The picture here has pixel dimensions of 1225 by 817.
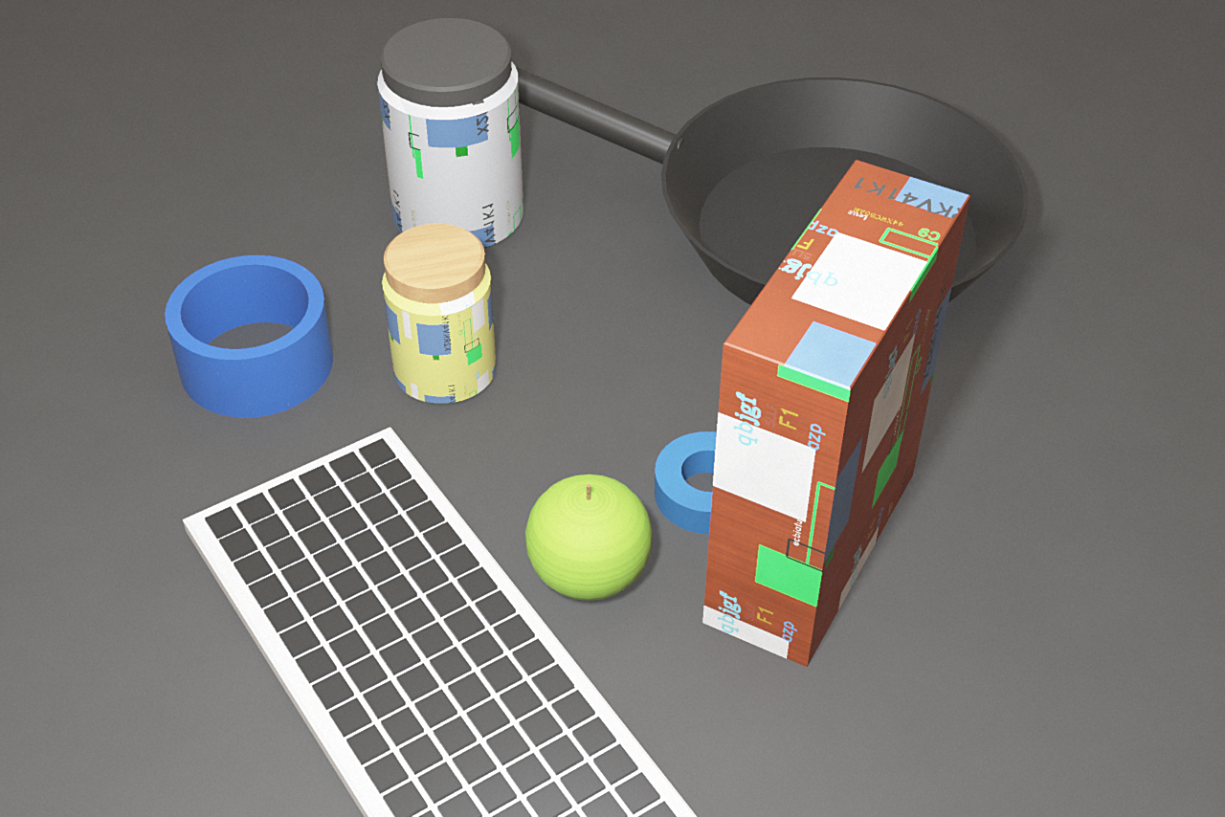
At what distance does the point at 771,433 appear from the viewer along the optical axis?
0.74 metres

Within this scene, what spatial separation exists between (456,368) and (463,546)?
0.407ft

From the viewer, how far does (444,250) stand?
3.042 feet

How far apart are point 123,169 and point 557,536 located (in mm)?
498

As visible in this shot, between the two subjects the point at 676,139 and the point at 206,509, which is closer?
the point at 206,509

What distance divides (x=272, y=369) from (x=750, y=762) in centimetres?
36.4

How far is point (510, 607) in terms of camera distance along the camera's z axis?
0.85m

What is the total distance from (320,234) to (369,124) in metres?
0.13

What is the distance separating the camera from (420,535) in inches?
34.86

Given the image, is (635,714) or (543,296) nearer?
(635,714)

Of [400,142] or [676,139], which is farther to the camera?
[676,139]

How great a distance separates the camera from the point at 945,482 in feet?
3.06

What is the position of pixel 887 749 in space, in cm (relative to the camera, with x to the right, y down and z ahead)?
(13.8, 17.1, 80.7)

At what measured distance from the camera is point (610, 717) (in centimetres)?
80.3

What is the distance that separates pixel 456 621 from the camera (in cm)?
84.1

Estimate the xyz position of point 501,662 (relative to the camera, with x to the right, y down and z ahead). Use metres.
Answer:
(-0.057, 0.130, 0.822)

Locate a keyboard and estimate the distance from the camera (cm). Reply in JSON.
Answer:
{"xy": [418, 649], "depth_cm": 83.2}

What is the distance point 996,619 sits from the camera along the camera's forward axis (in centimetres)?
86.4
